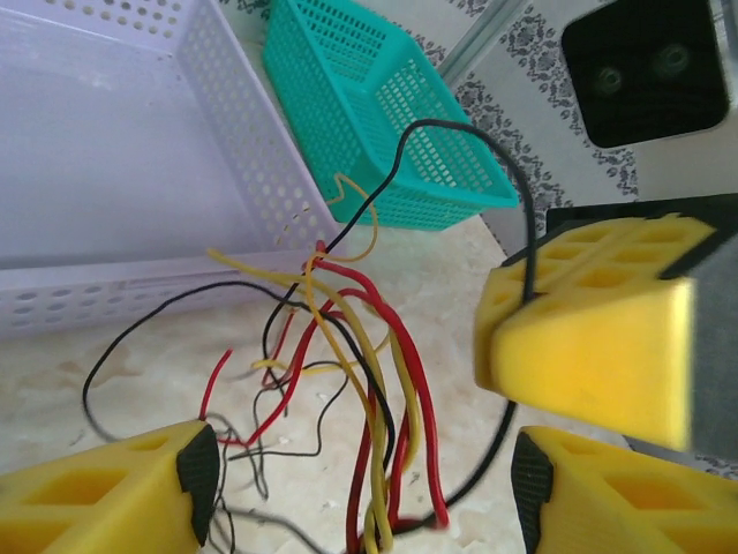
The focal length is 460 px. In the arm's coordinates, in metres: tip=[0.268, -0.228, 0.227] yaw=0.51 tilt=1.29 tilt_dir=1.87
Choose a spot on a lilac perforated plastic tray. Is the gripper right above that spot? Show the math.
Lilac perforated plastic tray: pixel (150, 152)
Spot straight below the gripper: below the picture
Error right in the picture ≈ -0.083 m
Error up in the picture ≈ 0.310 m
Picture right, in the arm's axes = (cos(yaw), sin(yaw)) = (cos(0.51), sin(0.51)) = (0.873, 0.488)
Picture up, in the arm's axes = (-sin(yaw), cos(yaw)) = (-0.488, 0.873)
Move = error right × picture right + error up × picture up = -0.083 × (0.873, 0.488) + 0.310 × (-0.488, 0.873) = (-0.224, 0.230) m
Target = tip + move = (0.268, -0.228) + (-0.224, 0.230) = (0.044, 0.002) m
Distance to move = √((-0.224)² + 0.230²) = 0.321 m
Lined up (within 0.02 m)? 0.321 ≥ 0.02, so no
